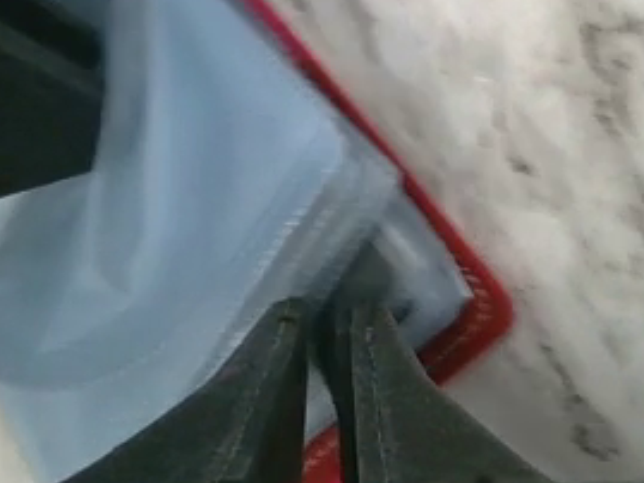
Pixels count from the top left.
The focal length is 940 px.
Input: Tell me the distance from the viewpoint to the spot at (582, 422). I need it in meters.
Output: Around 0.151m
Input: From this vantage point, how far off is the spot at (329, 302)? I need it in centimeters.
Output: Around 15.7cm
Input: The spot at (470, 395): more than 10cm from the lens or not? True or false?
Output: True
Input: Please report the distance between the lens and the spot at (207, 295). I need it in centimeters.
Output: Around 15.9cm
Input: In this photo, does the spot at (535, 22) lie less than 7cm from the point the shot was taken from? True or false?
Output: False
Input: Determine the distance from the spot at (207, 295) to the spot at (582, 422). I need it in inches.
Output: Around 2.6in
